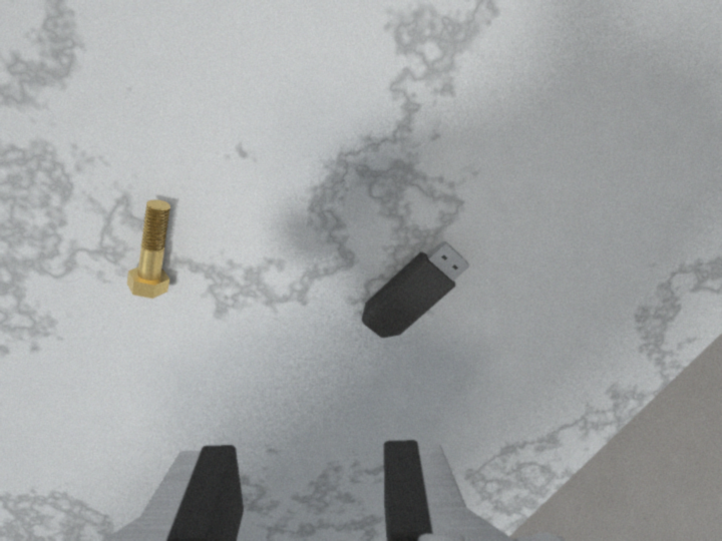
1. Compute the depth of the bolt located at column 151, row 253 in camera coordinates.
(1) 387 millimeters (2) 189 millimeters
(2)
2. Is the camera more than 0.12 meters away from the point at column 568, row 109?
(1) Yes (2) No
(1)
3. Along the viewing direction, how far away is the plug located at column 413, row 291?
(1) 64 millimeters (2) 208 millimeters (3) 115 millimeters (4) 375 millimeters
(2)
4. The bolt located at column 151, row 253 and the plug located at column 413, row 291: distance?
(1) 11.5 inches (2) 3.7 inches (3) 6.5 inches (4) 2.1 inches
(2)
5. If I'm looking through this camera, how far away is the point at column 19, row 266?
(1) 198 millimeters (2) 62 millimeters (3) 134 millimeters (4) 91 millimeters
(1)
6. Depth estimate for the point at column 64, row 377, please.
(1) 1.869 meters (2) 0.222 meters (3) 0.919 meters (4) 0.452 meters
(2)
